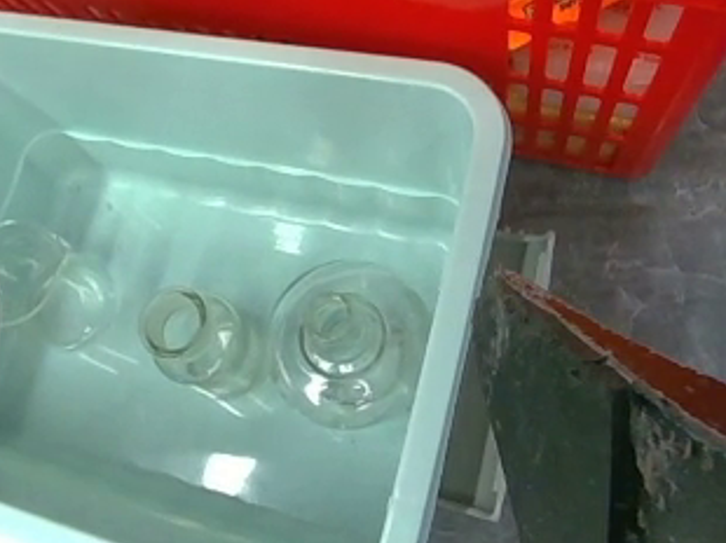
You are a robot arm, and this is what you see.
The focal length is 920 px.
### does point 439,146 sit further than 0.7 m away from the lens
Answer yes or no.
no

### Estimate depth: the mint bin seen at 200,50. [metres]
0.377 m

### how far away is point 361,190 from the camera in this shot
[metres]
0.466 m

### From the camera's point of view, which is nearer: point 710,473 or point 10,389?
point 710,473

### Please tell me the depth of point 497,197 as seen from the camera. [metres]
0.344 m

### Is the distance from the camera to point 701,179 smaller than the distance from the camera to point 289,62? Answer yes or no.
no

